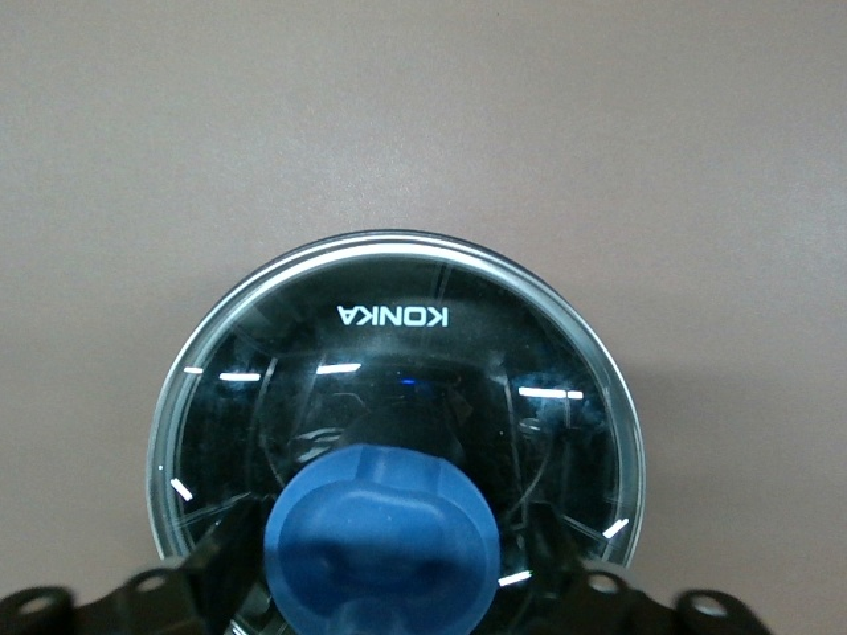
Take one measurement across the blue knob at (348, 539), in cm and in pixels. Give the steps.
Physical size: about 6.2 cm
Edges: (264, 539), (499, 539)
Apparent size = 499 - 264 = 235 px
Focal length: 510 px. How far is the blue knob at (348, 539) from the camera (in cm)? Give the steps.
Depth = focal length * physical size / apparent size = 510 * 6.2 / 235 = 13.5 cm
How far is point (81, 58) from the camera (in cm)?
24.5
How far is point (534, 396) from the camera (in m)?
0.17
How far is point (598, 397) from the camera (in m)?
0.18
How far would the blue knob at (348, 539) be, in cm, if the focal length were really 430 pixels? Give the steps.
Depth = focal length * physical size / apparent size = 430 * 6.2 / 235 = 11.3 cm
